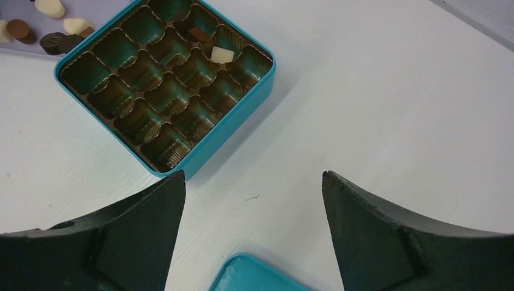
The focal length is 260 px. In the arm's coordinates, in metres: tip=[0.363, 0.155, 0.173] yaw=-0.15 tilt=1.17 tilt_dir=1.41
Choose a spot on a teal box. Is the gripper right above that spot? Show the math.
Teal box: pixel (233, 130)
Where the gripper would land: (249, 200)
Gap right in the image ≈ -0.019 m
Gap up in the image ≈ 0.082 m
Image right, in the arm's axes = (cos(yaw), sin(yaw)) = (cos(-0.15), sin(-0.15)) = (0.989, -0.149)
Image up, in the arm's axes = (-sin(yaw), cos(yaw)) = (0.149, 0.989)
Move = gap right · image right + gap up · image up = -0.019 · (0.989, -0.149) + 0.082 · (0.149, 0.989) = (-0.007, 0.084) m
New position = tip + move = (0.363, 0.155) + (-0.007, 0.084) = (0.356, 0.239) m
Distance to move = √((-0.007)² + 0.084²) = 0.084 m
Lined up (within 0.02 m)? 0.084 ≥ 0.02, so no
